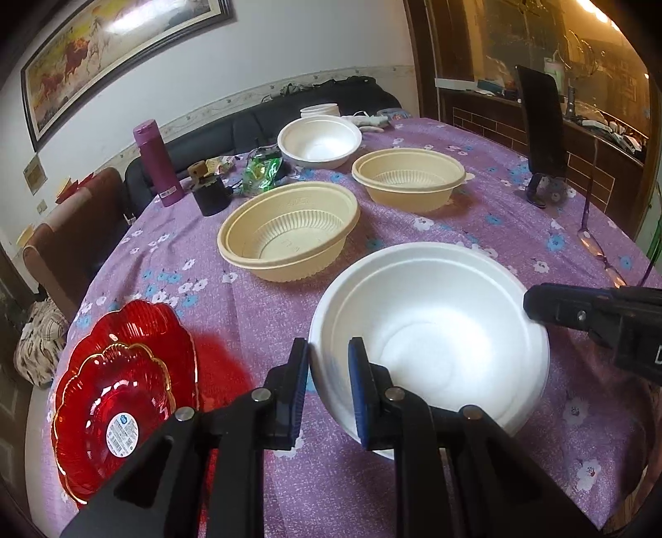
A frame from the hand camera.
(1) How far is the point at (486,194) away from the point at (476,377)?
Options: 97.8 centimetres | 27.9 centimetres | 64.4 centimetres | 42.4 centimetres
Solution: 27.9 centimetres
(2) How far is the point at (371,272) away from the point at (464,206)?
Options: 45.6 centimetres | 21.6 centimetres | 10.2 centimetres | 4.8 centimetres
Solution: 21.6 centimetres
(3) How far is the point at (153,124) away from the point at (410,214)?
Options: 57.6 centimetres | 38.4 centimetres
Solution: 57.6 centimetres
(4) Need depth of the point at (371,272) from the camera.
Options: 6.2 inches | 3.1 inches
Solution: 6.2 inches
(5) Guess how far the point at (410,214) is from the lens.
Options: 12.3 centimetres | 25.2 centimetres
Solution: 25.2 centimetres
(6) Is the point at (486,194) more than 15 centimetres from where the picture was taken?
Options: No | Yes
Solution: Yes
